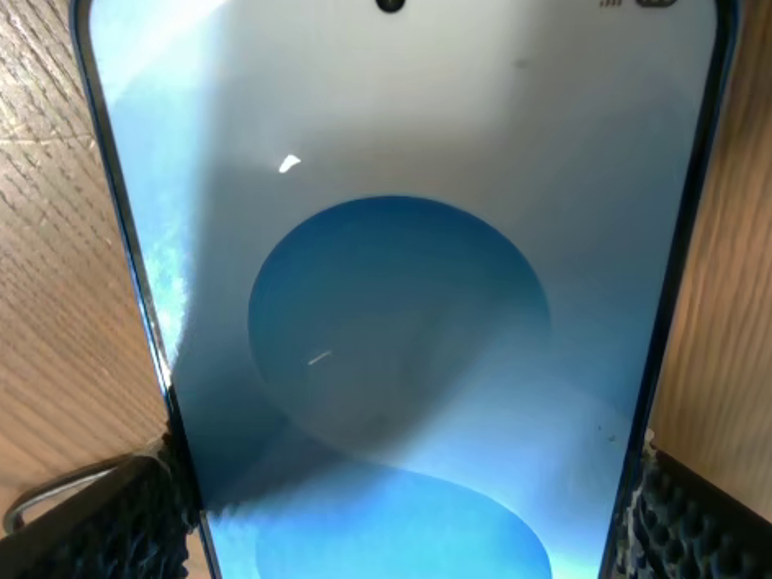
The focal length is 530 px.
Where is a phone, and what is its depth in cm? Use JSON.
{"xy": [408, 159], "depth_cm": 6.5}
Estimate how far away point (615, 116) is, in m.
0.06
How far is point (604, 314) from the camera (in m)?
0.07
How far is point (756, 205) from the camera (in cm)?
17.4
